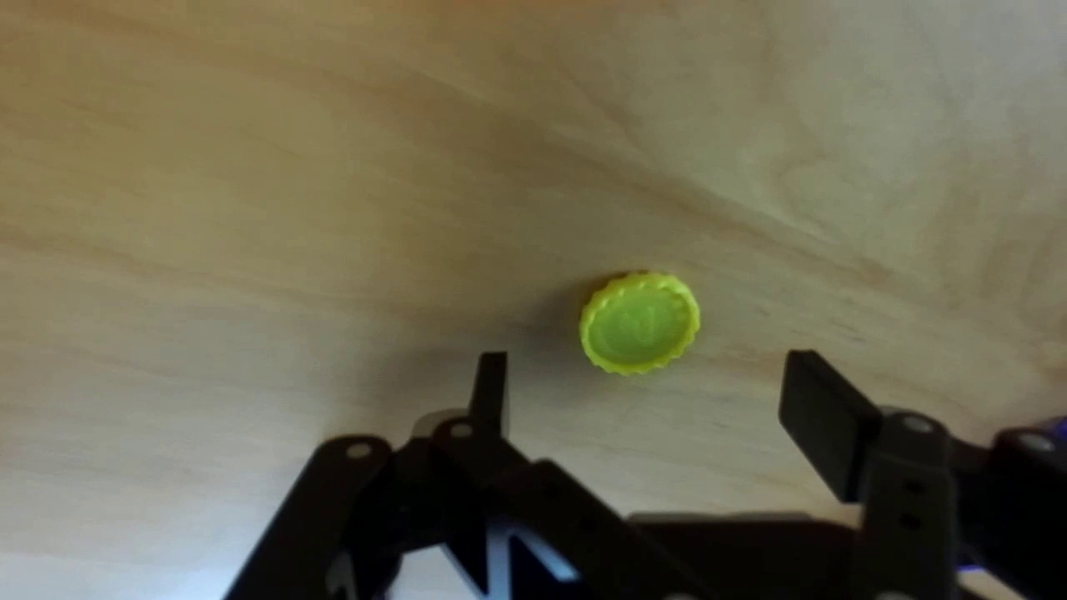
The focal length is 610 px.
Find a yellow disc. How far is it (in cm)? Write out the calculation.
Pixel: (638, 326)
Edge pixels: (582, 342), (696, 302)
Apparent size = √((696 − 582)² + (342 − 302)²) = 121 px
Physical size ≈ 3.1 cm
Distance from the camera = focal length × physical size ÷ apparent size = 610 × 3.1 ÷ 121 = 15.6 cm
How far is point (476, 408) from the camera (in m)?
0.128
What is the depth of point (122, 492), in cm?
18.4
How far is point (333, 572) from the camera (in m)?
0.083
